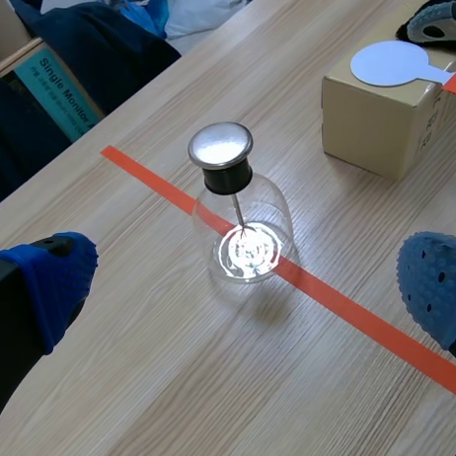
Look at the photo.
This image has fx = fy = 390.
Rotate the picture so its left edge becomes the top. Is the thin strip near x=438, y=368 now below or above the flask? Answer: below
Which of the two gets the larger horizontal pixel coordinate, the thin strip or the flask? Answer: the thin strip
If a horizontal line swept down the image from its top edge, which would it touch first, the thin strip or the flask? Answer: the flask
